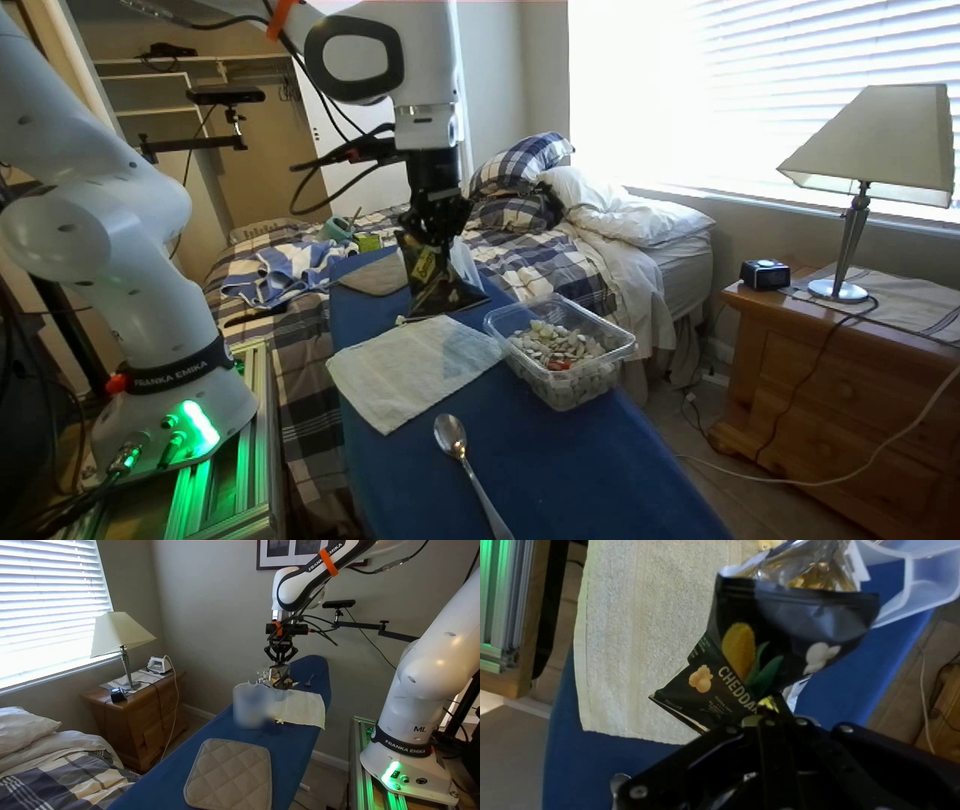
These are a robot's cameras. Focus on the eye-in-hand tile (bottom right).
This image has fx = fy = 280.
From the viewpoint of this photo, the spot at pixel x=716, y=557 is 28 centimeters away.
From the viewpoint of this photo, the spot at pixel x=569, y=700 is 32 centimeters away.
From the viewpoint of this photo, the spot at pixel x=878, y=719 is 115 centimeters away.
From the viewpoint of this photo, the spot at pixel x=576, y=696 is 31 centimeters away.
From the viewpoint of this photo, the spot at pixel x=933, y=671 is 109 centimeters away.
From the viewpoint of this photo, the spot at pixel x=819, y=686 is 31 centimeters away.
